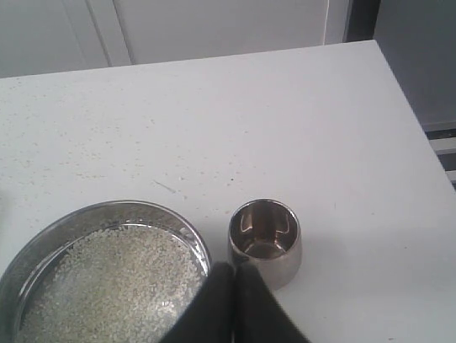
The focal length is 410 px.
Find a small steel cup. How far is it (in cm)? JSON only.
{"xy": [264, 231], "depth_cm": 43.5}
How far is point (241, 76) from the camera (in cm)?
65.6
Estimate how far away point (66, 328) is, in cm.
41.7
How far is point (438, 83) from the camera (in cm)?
99.1
